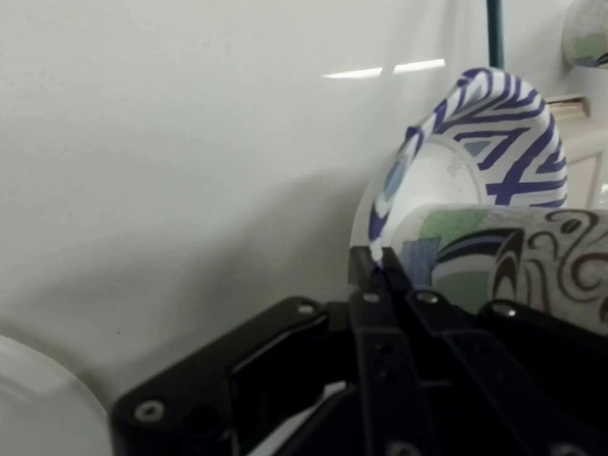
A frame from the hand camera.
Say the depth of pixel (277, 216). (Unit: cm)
25.8 cm
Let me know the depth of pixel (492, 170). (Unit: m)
0.222 m
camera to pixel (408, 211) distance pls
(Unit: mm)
211 mm
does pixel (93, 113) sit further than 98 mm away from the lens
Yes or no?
yes
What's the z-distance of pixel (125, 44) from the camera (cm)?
18.4 cm
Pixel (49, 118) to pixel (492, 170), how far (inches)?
7.6 in
